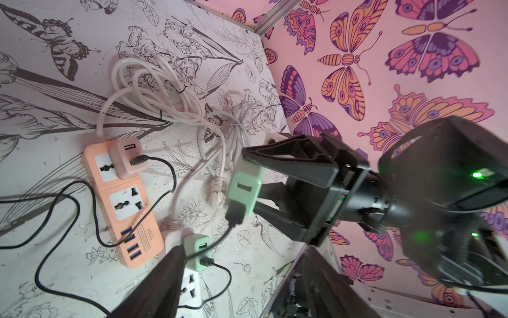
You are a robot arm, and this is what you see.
### Gripper fingertips — closer to the small black connector at <207, 262> or the white power strip at <191, 282>?
Weighing the small black connector at <207, 262> against the white power strip at <191, 282>, the one closer to the hand is the small black connector.

### how far ahead of the gripper tips is the orange power strip at <124, 203> along its axis
(Unit: cm)
To be level with the orange power strip at <124, 203>, the gripper must still advance 12.2 cm.

### What direction, left or right, puts the gripper in line with the orange power strip at <124, 203>?
Aligning the TCP with the orange power strip at <124, 203> requires a shift to the left.

